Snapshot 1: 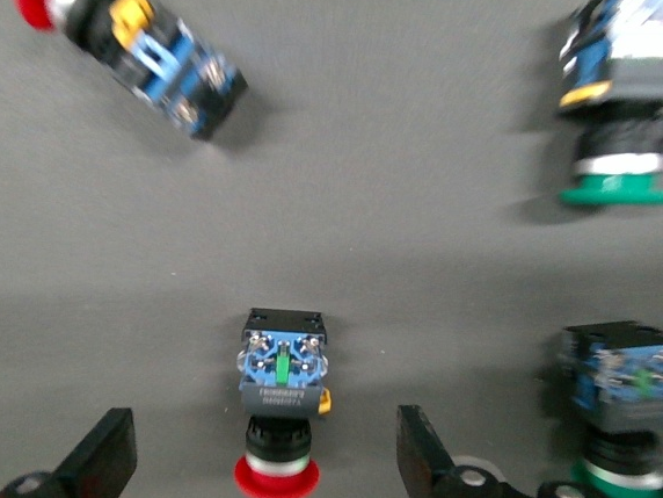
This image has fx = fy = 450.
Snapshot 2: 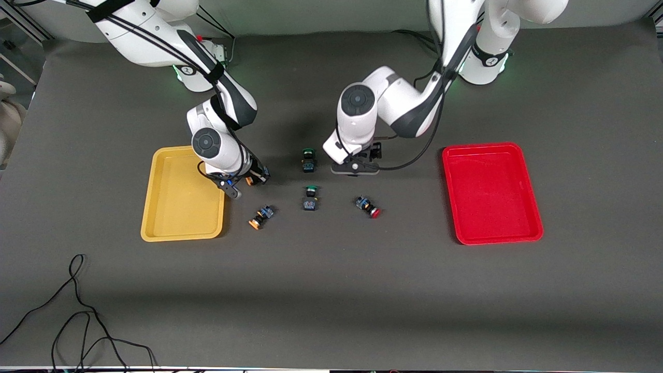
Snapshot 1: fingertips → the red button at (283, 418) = 1.5 cm.
